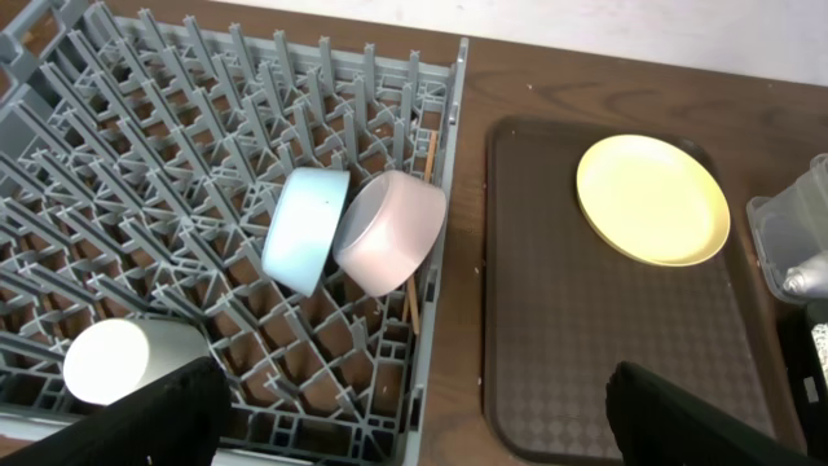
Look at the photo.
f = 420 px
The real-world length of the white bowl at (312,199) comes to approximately 9.9 centimeters.
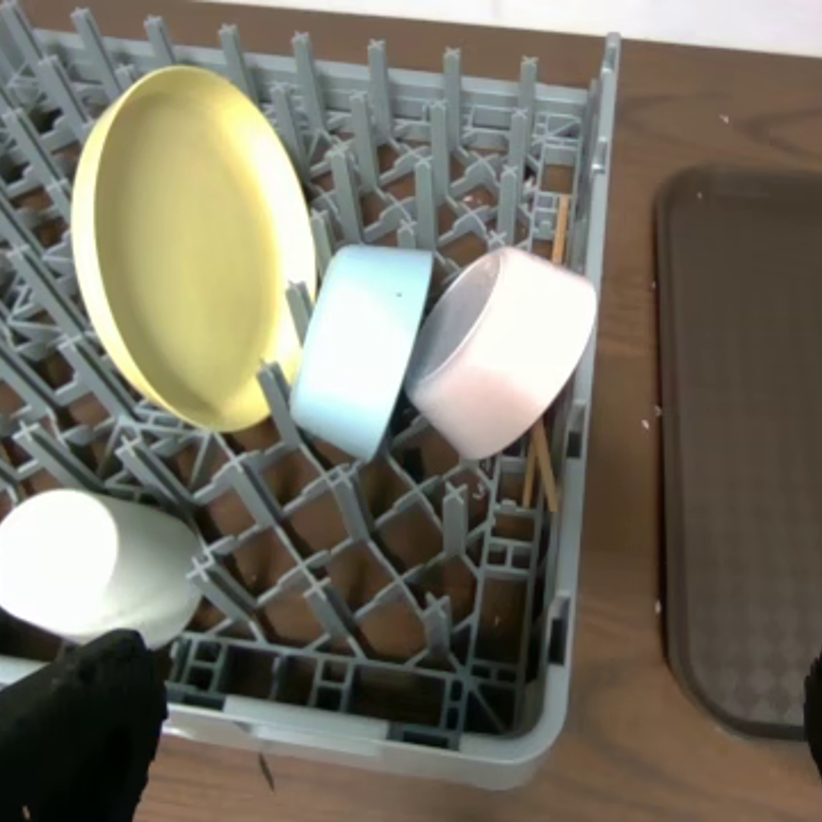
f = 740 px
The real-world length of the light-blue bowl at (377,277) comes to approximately 9.9 centimeters.
